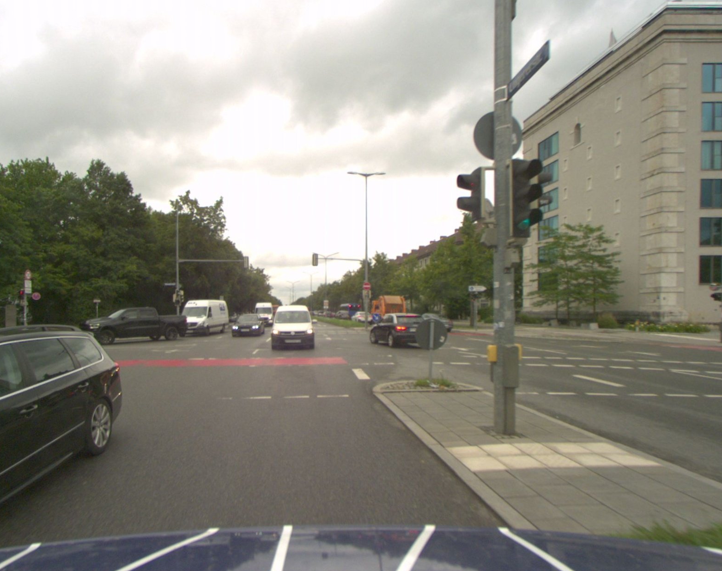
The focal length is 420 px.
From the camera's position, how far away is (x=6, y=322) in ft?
90.1

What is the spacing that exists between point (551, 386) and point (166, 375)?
9.44m

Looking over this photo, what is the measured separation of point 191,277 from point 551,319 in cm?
3804

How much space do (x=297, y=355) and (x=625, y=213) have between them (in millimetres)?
34604

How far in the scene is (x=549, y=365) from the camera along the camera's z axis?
14599mm

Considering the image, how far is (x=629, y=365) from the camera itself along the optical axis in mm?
15365

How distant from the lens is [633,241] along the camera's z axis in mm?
38371

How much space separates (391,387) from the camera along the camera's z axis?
9.35 meters

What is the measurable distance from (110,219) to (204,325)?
19022 mm

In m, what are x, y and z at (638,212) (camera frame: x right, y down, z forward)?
(21.21, -5.56, 38.09)

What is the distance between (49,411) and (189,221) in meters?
39.9

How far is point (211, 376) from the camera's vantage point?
34.0 ft

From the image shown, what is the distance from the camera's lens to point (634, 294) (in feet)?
125

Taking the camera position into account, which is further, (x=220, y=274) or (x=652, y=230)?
(x=220, y=274)

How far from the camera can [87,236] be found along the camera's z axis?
34361 millimetres

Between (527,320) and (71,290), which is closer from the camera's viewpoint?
(71,290)

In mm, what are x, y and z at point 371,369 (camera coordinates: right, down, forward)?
(197, 2425, 12148)

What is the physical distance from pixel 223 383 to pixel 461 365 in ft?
24.2

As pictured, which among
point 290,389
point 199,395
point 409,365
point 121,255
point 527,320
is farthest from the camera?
point 527,320

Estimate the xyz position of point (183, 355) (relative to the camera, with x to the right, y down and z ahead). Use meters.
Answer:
(-6.91, 2.68, 15.14)

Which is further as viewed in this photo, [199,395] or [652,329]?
[652,329]

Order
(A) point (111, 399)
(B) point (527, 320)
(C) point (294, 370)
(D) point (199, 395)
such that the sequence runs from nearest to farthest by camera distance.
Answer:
(A) point (111, 399), (D) point (199, 395), (C) point (294, 370), (B) point (527, 320)

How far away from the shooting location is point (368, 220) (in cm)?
3506
